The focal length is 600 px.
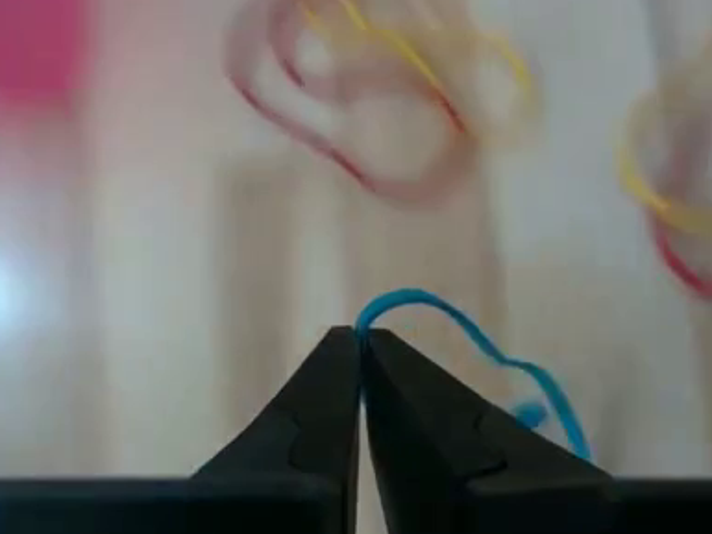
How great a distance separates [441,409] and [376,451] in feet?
0.077

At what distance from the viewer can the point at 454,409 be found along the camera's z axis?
0.247ft

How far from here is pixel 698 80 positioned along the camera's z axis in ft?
0.509

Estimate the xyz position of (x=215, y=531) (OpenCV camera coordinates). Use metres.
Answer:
(-0.008, 0.016, 0.035)

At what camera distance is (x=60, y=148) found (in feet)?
0.694

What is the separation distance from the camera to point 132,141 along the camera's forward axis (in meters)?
0.203

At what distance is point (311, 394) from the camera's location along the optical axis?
3.07 inches

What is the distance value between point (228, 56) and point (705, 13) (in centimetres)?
13.5

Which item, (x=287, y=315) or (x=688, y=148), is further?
(x=287, y=315)

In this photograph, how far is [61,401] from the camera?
0.677 ft

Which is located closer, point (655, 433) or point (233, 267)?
point (655, 433)

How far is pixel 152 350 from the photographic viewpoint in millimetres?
196

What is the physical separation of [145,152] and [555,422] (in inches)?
6.03

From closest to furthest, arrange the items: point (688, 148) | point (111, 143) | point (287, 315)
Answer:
point (688, 148) → point (287, 315) → point (111, 143)

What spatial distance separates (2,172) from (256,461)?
0.689 ft

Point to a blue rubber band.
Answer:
[496, 361]

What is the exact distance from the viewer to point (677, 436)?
154mm

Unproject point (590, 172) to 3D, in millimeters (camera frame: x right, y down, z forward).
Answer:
(61, -25, 161)
